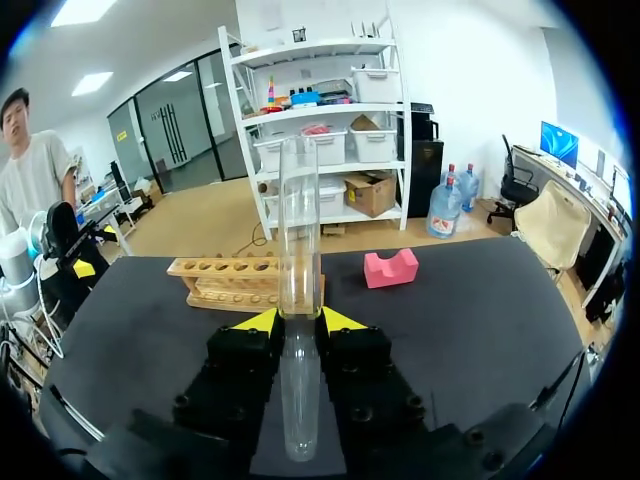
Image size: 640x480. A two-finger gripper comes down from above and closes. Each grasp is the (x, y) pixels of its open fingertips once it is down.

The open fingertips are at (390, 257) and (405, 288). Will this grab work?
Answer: Yes

